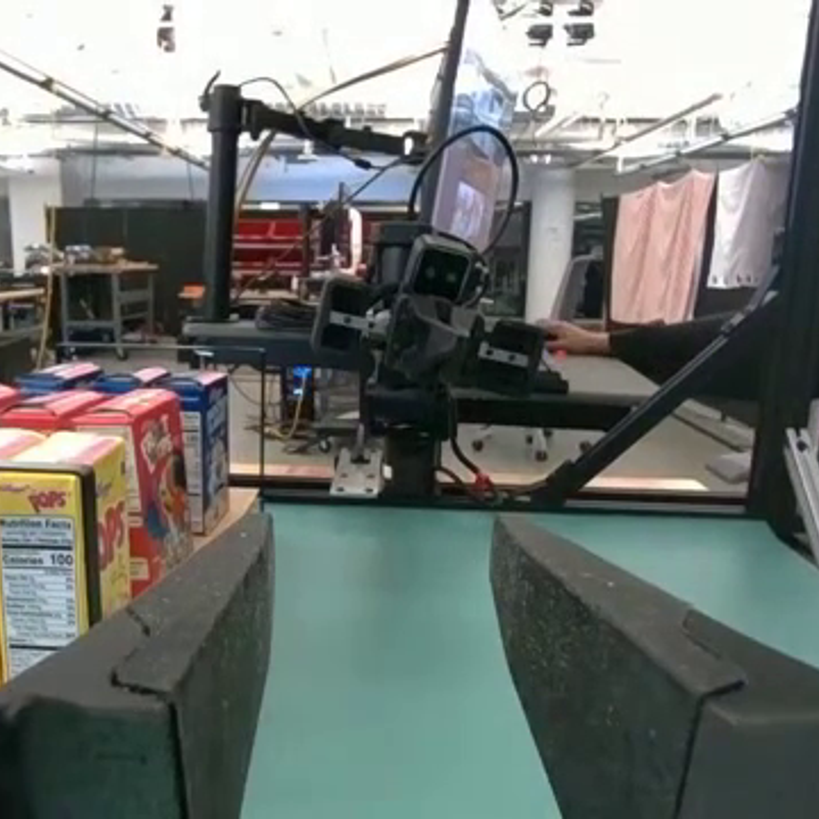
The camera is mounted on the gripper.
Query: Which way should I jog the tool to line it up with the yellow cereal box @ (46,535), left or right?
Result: Left
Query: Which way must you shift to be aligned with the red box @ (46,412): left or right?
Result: Left
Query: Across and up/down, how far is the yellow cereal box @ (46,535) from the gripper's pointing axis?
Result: Left 134 millimeters, down 109 millimeters
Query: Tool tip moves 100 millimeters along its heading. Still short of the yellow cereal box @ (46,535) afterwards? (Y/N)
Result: Y
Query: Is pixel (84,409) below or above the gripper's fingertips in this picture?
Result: Above
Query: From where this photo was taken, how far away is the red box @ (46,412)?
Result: Roughly 455 millimeters
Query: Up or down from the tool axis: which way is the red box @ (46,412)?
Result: Down
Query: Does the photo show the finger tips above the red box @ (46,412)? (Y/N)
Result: N
